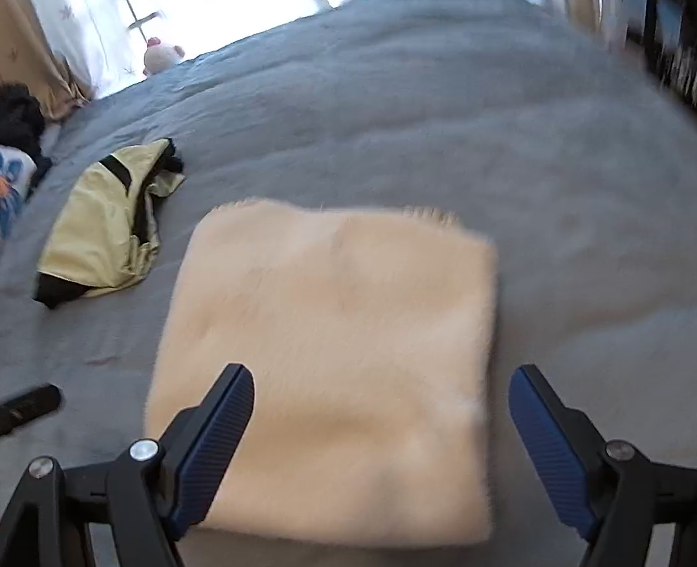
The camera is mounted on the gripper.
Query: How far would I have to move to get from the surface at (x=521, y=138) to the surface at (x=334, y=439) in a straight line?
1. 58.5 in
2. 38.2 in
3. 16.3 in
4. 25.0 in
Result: 3
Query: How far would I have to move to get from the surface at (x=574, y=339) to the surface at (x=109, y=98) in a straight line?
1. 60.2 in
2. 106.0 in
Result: 1
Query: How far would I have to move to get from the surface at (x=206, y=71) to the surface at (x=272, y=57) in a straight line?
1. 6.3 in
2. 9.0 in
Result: 2
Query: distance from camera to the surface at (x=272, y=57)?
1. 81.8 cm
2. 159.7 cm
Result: 1
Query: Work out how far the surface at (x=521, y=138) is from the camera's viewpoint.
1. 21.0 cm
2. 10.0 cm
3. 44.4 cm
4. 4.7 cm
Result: 3
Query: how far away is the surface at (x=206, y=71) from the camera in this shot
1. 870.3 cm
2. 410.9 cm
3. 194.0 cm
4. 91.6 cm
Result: 4
